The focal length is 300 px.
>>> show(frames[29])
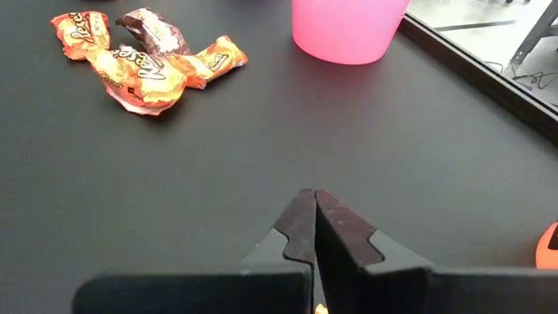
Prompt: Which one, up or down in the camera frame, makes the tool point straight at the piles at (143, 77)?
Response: Up

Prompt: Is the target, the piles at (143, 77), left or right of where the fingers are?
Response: Left

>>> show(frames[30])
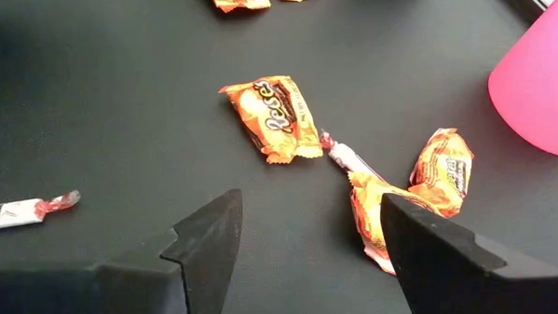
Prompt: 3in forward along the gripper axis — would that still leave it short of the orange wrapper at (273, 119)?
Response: Yes

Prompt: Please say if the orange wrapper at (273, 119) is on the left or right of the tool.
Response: Left

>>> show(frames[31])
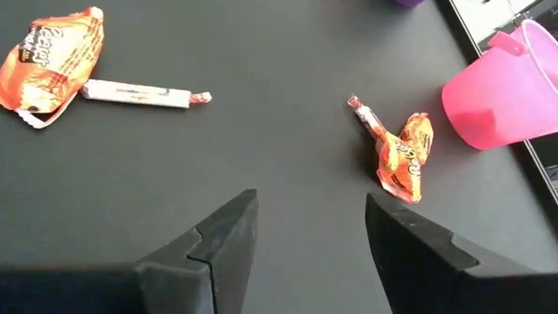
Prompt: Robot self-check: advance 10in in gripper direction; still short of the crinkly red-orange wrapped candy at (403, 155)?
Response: No

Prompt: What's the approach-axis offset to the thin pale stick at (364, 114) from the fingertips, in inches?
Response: About 8.1in

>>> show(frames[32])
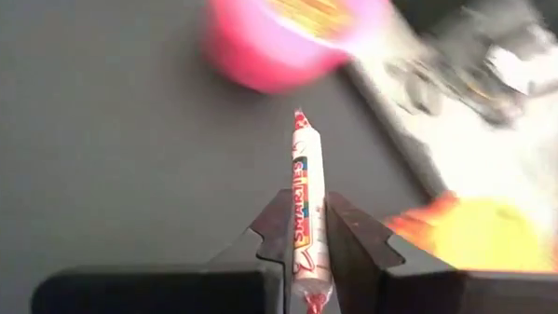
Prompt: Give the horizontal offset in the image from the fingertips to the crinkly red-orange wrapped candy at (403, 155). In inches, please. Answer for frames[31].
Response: Right: 3.9in

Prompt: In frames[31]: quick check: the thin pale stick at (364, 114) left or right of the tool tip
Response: Right

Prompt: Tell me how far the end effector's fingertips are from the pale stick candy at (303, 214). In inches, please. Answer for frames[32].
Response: About 0.4in

